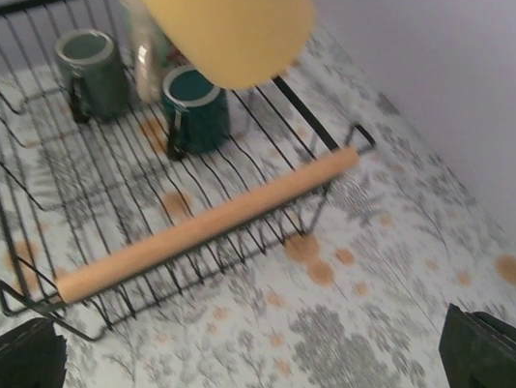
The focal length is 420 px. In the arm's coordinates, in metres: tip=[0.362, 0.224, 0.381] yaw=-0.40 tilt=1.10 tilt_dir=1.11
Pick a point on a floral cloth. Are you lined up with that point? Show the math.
Floral cloth: at (301, 340)
Going straight down, the gripper lands: below the picture
Gap right in the picture ≈ 0.076 m
Gap up in the picture ≈ 0.117 m
Picture right, in the arm's axes = (cos(yaw), sin(yaw)) = (cos(-0.40), sin(-0.40)) = (0.921, -0.389)
Picture up, in the arm's axes = (-sin(yaw), cos(yaw)) = (0.389, 0.921)
Move = gap right × picture right + gap up × picture up = 0.076 × (0.921, -0.389) + 0.117 × (0.389, 0.921) = (0.116, 0.078) m
New position = tip + move = (0.362, 0.224) + (0.116, 0.078) = (0.478, 0.302) m
Distance to move = √(0.116² + 0.078²) = 0.140 m
Lined up (within 0.02 m)? 0.140 ≥ 0.02, so no
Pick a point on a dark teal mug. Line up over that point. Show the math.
Dark teal mug: at (195, 103)
Going straight down, the gripper lands: below the picture
Gap right in the picture ≈ -0.056 m
Gap up in the picture ≈ 0.359 m
Picture right, in the arm's axes = (cos(yaw), sin(yaw)) = (cos(-0.40), sin(-0.40)) = (0.921, -0.389)
Picture up, in the arm's axes = (-sin(yaw), cos(yaw)) = (0.389, 0.921)
Move = gap right × picture right + gap up × picture up = -0.056 × (0.921, -0.389) + 0.359 × (0.389, 0.921) = (0.088, 0.352) m
New position = tip + move = (0.362, 0.224) + (0.088, 0.352) = (0.450, 0.576) m
Distance to move = √(0.088² + 0.352²) = 0.363 m
Lined up before the move (within 0.02 m)? 0.363 ≥ 0.02, so no
